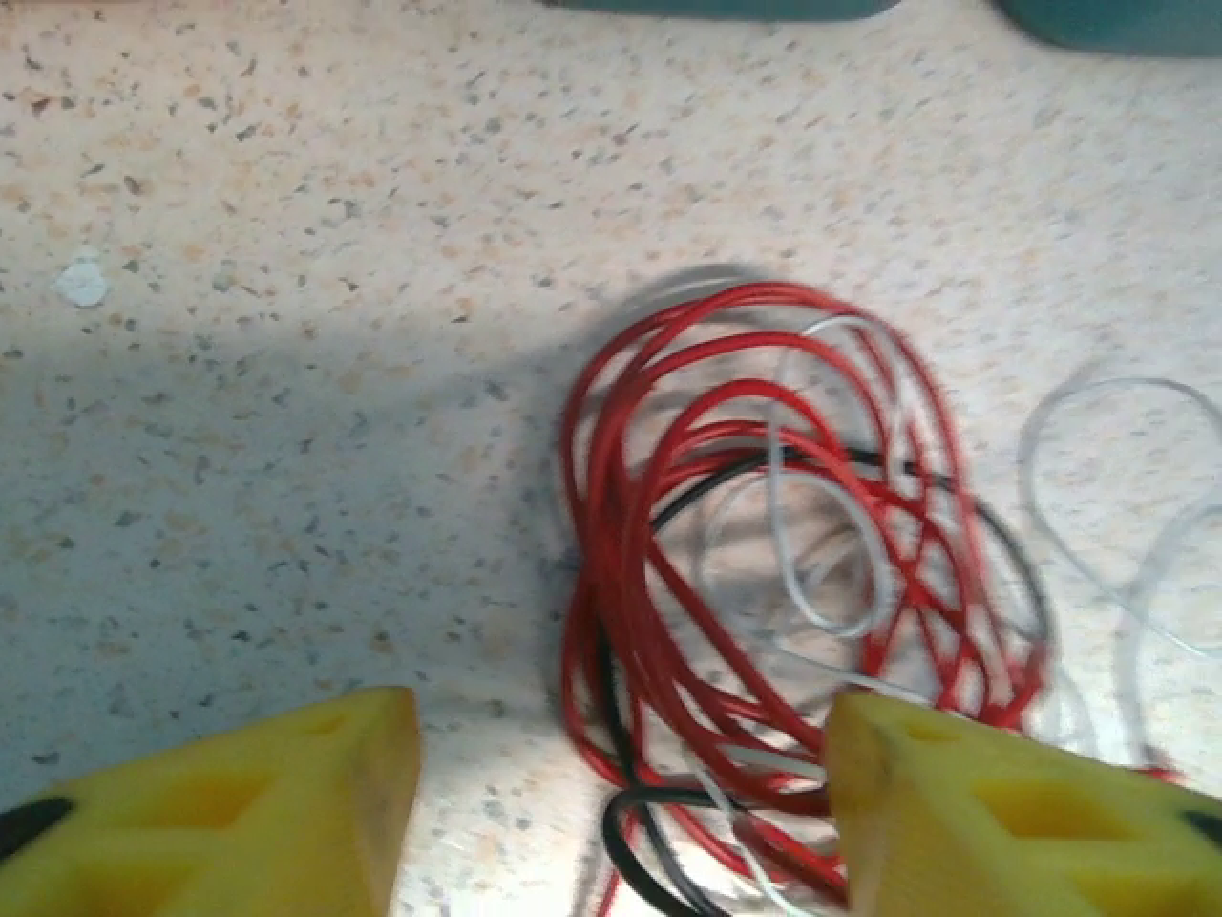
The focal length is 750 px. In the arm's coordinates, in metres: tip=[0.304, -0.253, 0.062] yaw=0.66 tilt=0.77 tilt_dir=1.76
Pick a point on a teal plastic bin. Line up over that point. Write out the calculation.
Teal plastic bin: pixel (1117, 27)
Spot straight below the gripper: (512, 688)
Gap right in the picture: about 0.169 m
Gap up in the picture: about 0.182 m
Picture right, in the arm's axes = (cos(yaw), sin(yaw)) = (cos(0.66), sin(0.66)) = (0.790, 0.613)
Picture up, in the arm's axes = (-sin(yaw), cos(yaw)) = (-0.613, 0.790)
Move = gap right * picture right + gap up * picture up = 0.169 * (0.790, 0.613) + 0.182 * (-0.613, 0.790) = (0.022, 0.247) m
New position = tip + move = (0.304, -0.253) + (0.022, 0.247) = (0.326, -0.006) m
Length of the move = sqrt(0.022^2 + 0.247^2) = 0.248 m
Already lined up (within 0.02 m)? 0.248 >= 0.02, so no
